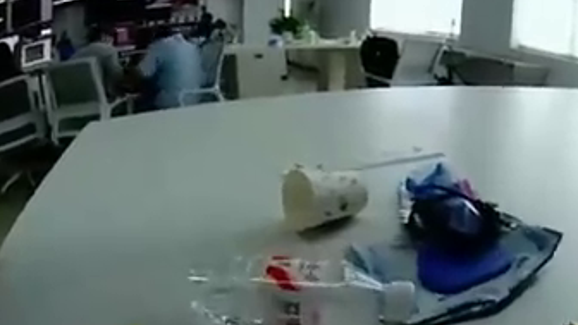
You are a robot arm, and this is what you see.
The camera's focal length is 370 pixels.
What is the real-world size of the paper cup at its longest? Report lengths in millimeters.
97
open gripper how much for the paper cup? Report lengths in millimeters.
56
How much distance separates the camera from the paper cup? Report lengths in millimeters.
378
